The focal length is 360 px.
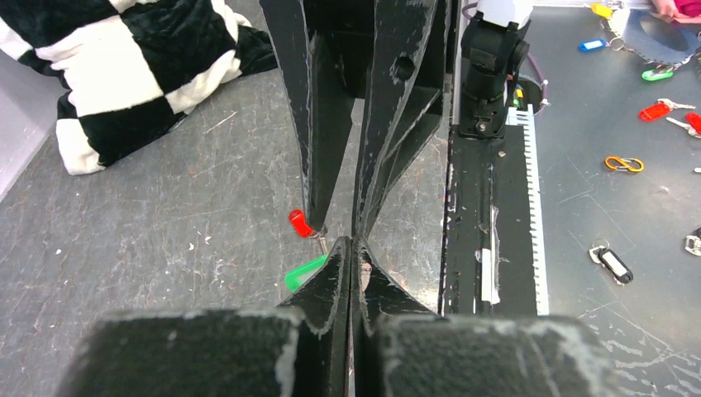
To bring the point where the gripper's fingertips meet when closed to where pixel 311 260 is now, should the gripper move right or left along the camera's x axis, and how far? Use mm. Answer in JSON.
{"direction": "left", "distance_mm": 59}

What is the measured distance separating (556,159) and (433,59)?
468 mm

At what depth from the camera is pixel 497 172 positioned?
530 millimetres

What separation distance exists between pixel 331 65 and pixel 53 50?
56.9 cm

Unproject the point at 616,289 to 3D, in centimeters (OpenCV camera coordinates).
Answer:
(32.0, 11.1, 43.6)

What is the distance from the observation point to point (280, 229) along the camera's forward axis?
51.2cm

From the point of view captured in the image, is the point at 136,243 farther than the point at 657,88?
No

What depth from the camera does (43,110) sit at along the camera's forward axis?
65.2cm

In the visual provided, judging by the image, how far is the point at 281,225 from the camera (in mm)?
516

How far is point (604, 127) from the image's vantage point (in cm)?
55.5

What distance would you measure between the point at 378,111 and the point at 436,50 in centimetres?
3.7

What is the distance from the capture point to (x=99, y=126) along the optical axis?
53.6cm

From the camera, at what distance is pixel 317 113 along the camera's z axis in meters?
0.149

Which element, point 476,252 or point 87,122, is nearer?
point 476,252

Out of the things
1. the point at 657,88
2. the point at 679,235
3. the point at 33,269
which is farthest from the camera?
the point at 657,88

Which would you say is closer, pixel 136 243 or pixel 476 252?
pixel 476 252

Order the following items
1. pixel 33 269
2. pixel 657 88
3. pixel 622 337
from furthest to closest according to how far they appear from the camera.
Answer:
1. pixel 657 88
2. pixel 33 269
3. pixel 622 337

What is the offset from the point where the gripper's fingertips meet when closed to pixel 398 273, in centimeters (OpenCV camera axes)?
(5.7, 7.8, 32.0)

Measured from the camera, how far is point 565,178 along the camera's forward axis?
1.696 ft

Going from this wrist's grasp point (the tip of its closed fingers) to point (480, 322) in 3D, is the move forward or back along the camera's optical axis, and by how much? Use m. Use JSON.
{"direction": "back", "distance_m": 0.116}

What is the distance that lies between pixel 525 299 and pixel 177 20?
629mm

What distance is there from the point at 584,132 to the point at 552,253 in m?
0.220

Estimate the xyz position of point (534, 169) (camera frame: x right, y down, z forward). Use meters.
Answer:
(0.265, -0.044, 0.528)

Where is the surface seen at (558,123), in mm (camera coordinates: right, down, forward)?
(323, -121, 566)

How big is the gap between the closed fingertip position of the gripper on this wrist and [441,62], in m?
0.086

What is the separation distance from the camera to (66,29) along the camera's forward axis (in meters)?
0.496

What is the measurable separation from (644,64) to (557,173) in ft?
0.968
